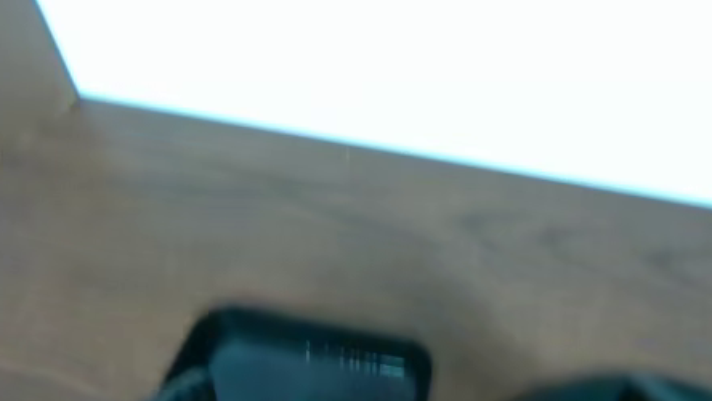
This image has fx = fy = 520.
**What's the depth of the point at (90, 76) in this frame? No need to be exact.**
69 cm

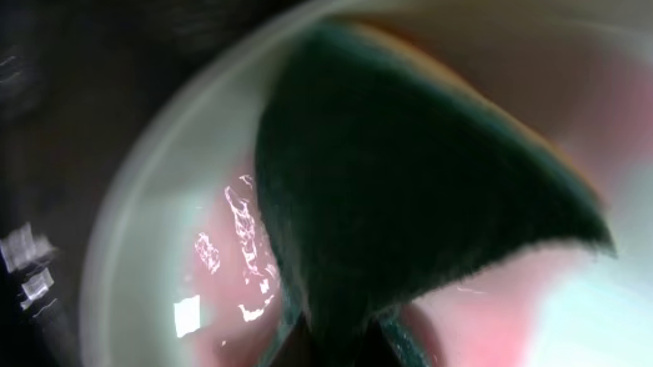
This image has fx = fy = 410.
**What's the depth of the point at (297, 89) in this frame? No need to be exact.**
9 cm

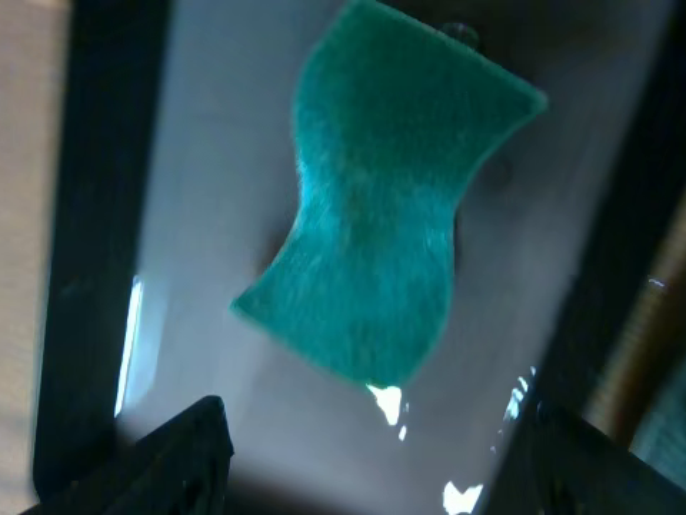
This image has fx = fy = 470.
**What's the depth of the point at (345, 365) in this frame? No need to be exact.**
16 cm

